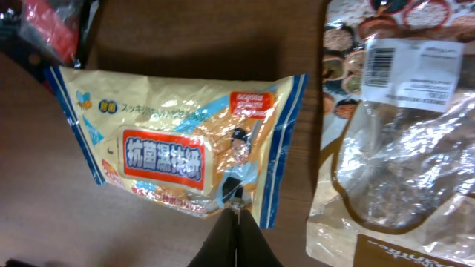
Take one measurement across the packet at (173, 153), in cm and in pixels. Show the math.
True size ≈ 11.2 cm
Edges: (172, 207), (176, 78)
Apparent size = √((176 − 172)² + (207 − 78)²) = 129 px
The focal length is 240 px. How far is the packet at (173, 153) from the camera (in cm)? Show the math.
Distance from the camera = focal length × true size / apparent size = 240 × 11.2 / 129 = 20.8 cm
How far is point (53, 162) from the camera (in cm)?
32.1
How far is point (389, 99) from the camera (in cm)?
15.5
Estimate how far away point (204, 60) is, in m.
0.20
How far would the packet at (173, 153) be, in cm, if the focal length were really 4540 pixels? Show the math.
Distance from the camera = focal length × true size / apparent size = 4540 × 11.2 / 129 = 394.2 cm
